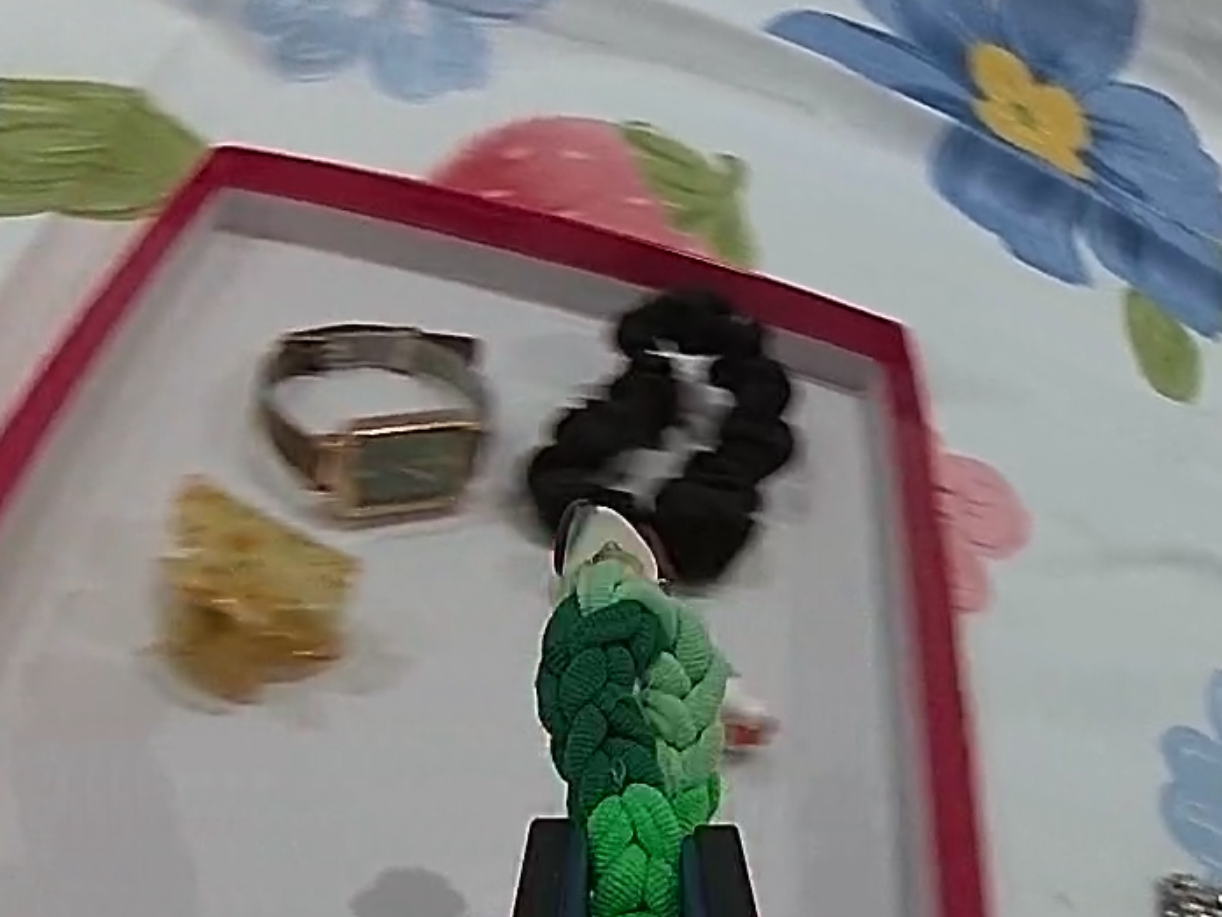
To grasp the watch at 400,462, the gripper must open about 5 centimeters.
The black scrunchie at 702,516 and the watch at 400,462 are 7 centimeters apart.
